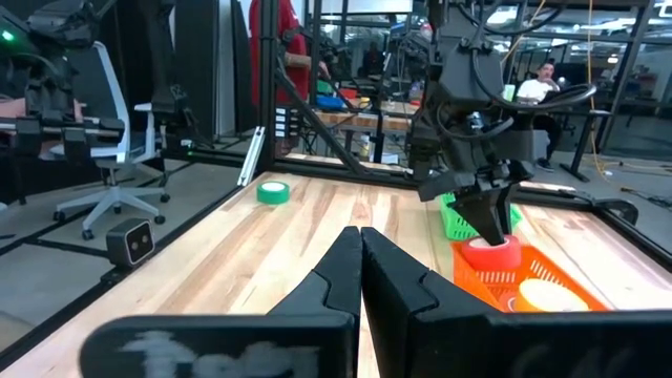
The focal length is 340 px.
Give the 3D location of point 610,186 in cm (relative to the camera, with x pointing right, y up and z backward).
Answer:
(274.1, 2.7, -334.6)

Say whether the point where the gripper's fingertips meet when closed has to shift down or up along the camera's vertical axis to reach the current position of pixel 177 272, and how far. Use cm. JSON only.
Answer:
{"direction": "down", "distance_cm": 8.4}

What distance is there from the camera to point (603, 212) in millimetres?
675

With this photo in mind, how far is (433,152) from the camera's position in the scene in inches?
29.48

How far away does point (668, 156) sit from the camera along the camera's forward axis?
366.0 centimetres

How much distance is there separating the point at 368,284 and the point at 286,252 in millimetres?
404

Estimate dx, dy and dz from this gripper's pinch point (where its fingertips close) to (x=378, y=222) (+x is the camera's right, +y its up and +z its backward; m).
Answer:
(0.069, -0.039, -0.490)

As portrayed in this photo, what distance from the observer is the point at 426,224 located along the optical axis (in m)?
0.603

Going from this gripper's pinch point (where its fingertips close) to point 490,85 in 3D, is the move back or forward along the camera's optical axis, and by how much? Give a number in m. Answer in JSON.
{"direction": "forward", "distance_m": 0.236}

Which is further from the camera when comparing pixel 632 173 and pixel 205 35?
pixel 632 173

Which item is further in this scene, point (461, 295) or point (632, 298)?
point (632, 298)

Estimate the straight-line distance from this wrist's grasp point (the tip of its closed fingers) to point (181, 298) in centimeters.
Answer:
33.6

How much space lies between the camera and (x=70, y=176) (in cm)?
261.0

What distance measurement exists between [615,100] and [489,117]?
167.37 inches

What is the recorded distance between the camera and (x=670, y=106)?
3.522 metres

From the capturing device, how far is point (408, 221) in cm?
60.7

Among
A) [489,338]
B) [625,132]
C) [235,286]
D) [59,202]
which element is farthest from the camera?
[625,132]

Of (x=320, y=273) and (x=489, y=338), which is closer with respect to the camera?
(x=489, y=338)

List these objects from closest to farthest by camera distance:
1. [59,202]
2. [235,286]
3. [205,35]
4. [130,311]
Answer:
[130,311] < [235,286] < [59,202] < [205,35]

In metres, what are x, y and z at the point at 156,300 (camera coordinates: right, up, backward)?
(-0.190, -0.121, -0.369)

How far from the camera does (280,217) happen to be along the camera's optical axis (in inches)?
23.04

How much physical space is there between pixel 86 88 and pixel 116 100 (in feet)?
0.440

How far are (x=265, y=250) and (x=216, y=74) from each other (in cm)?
333.7

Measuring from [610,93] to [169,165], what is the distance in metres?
4.535

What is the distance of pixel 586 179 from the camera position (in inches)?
136.92

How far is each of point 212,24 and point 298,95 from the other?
3035 mm

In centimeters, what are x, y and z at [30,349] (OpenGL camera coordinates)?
(-26.6, -14.1, -30.1)
